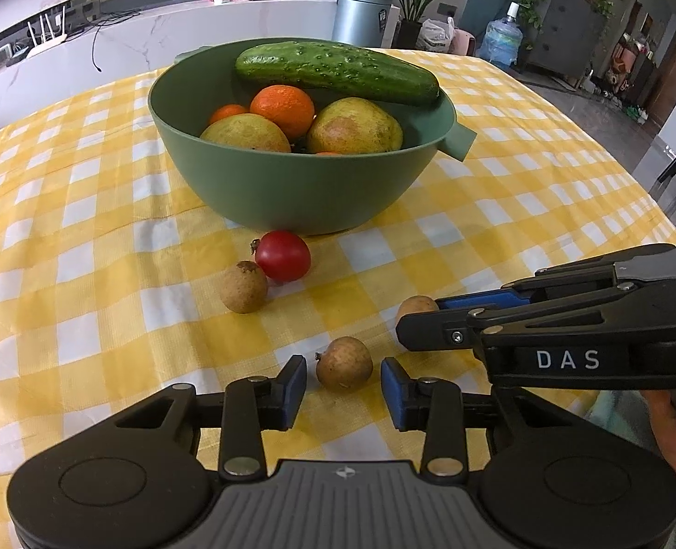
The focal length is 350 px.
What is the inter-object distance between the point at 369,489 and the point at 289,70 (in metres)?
0.250

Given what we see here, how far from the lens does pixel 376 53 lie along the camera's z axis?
204mm

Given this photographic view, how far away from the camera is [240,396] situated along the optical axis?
91 mm

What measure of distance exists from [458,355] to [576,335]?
4.34 inches

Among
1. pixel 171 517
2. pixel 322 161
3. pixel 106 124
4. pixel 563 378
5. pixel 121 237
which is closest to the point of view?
pixel 171 517

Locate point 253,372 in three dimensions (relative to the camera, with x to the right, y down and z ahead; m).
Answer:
(-0.042, 0.048, 0.162)

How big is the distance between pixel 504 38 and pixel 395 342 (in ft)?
8.411

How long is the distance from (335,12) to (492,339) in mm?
1765

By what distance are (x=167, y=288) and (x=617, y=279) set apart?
22.2cm

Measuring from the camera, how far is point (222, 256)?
0.199 meters

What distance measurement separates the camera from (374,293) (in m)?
0.200

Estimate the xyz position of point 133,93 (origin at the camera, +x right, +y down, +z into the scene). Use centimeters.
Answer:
(-24.7, -21.9, 32.0)

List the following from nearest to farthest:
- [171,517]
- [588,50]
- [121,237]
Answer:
[171,517]
[121,237]
[588,50]

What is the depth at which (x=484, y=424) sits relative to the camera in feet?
0.285

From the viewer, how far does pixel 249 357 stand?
16.6 cm

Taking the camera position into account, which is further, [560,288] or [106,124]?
[106,124]

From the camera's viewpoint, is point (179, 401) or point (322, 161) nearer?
point (179, 401)

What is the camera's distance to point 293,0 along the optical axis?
1.227 m

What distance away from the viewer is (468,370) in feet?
0.583

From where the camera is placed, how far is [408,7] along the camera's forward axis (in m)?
1.554

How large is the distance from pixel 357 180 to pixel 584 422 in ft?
0.437

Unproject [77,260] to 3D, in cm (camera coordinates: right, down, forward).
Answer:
(-17.2, -1.1, 18.0)

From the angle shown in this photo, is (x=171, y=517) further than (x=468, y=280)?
No
